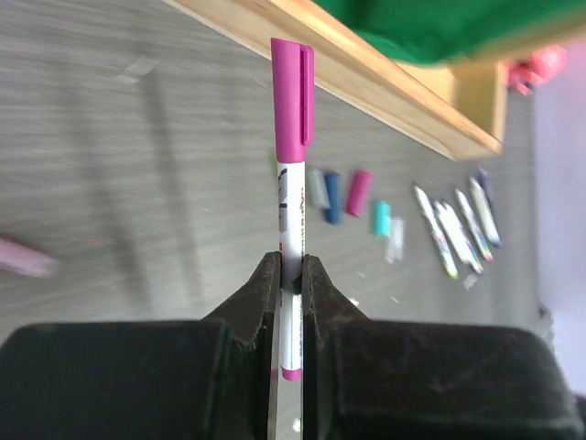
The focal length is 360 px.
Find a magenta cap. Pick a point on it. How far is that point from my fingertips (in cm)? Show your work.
Where the fingertips would meet: at (287, 262), depth ≈ 14.9 cm
Magenta cap: at (359, 192), depth ≈ 30.7 cm
Forward = object depth - fingertip depth = 30.7 - 14.9 = 15.8 cm
Right of the fingertips ≈ 5.9 cm
Down from the fingertips ≈ -4.2 cm
Straight-line distance = sqrt(forward^2 + right^2 + down^2) = sqrt(15.8^2 + 5.9^2 + (-4.2)^2) = 17.4 cm
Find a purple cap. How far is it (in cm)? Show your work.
Position in the image: (294, 77)
Edges: (292, 42), (296, 162)
Apparent size = sqrt((296 - 292)^2 + (162 - 42)^2) = 120 px
Actual size ≈ 3.8 cm
Depth = focal length * actual size / apparent size = 360 * 3.8 / 120 = 11.4 cm
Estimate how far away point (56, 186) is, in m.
0.17
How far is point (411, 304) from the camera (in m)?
0.38
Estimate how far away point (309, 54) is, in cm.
11.6
